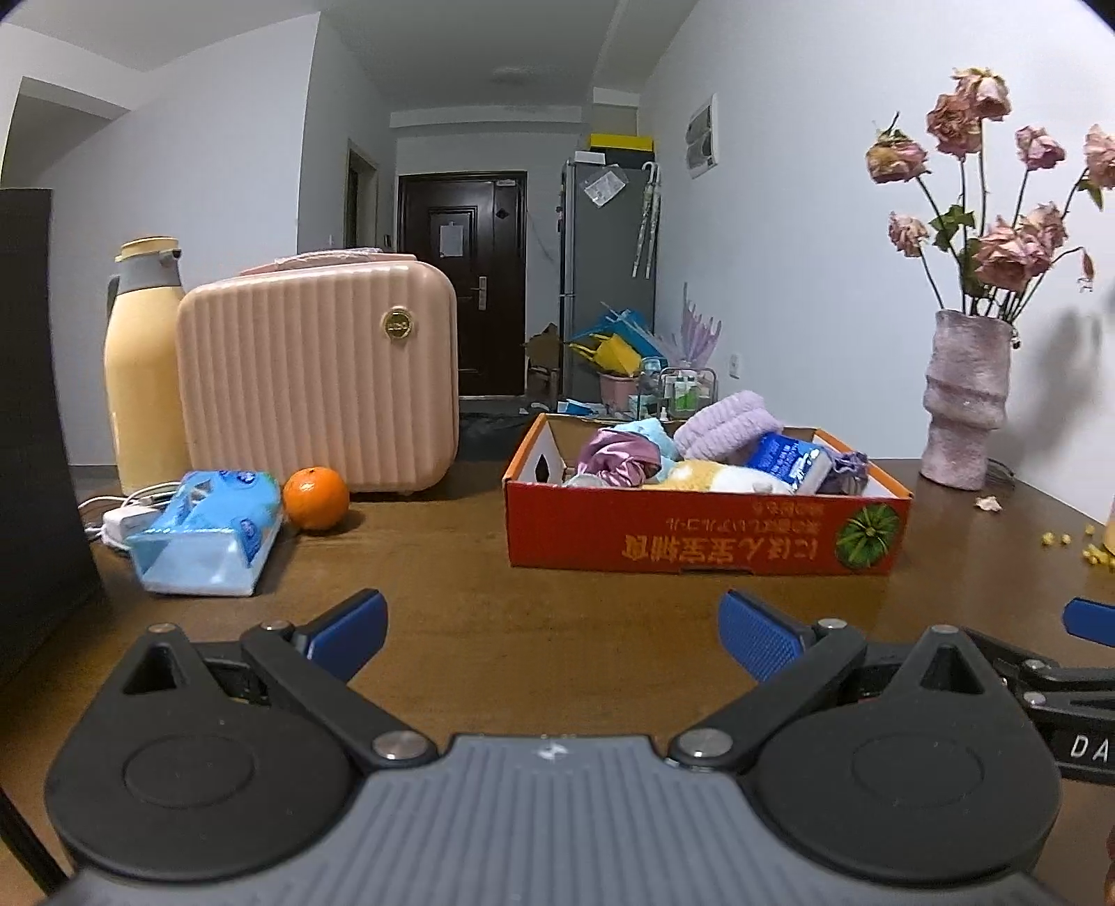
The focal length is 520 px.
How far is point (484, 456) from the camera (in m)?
1.324
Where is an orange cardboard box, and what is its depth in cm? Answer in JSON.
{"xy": [613, 530], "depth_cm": 37.4}
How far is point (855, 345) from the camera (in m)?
1.128
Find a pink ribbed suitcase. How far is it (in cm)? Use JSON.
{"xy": [323, 357], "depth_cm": 45.5}
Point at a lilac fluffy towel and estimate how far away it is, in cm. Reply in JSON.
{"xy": [722, 432], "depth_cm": 46.9}
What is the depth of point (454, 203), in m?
4.275
